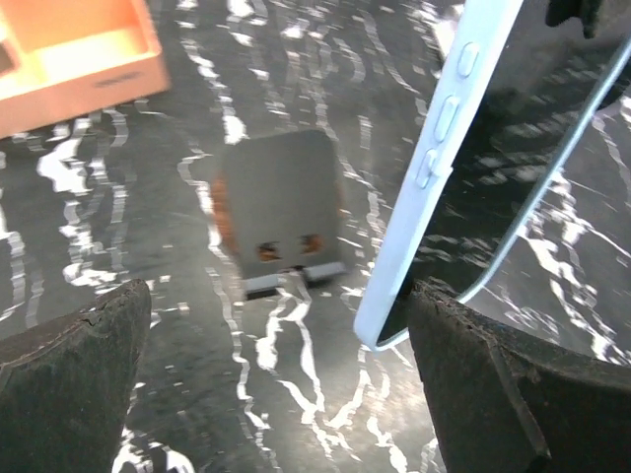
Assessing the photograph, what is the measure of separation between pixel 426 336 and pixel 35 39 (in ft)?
1.099

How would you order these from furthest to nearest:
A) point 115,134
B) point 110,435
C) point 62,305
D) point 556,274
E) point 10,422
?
point 556,274, point 115,134, point 62,305, point 110,435, point 10,422

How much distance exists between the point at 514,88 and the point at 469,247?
0.057 meters

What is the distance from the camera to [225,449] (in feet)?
0.879

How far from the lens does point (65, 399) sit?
0.285ft

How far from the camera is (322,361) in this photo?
0.949 ft

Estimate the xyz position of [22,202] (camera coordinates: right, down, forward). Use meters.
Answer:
(-0.205, -0.024, 0.281)

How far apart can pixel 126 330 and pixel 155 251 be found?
0.576ft

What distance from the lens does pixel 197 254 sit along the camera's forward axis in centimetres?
29.2

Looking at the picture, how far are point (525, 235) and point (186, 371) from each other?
265mm

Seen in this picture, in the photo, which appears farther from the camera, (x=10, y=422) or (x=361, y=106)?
(x=361, y=106)

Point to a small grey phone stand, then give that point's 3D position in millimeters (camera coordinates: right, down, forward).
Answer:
(282, 212), at (-21, -15, 262)

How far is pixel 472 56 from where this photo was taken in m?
0.094

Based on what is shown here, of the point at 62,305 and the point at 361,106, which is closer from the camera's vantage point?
the point at 62,305

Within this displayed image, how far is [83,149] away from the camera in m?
0.296

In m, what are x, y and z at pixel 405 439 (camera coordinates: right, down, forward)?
(0.060, 0.135, 0.287)

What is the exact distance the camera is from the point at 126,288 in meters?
0.129

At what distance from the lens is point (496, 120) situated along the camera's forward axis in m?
0.112
